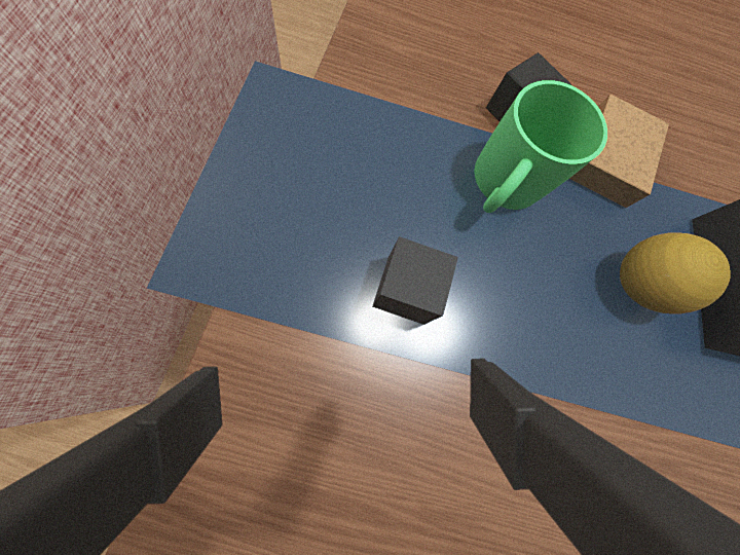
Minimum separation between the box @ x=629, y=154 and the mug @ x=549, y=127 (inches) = 1
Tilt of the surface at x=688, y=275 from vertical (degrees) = 53
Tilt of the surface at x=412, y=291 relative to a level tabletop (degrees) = 0
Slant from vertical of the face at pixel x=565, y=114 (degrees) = 0
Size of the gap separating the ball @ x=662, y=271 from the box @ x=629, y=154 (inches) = 2
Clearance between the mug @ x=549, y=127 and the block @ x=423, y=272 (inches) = 2
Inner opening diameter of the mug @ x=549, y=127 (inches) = 3
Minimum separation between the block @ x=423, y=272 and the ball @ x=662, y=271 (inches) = 6
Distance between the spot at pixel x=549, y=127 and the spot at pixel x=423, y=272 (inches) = 7
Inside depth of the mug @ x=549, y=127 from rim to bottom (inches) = 3
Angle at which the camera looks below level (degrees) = 73
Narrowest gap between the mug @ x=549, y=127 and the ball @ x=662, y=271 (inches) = 3
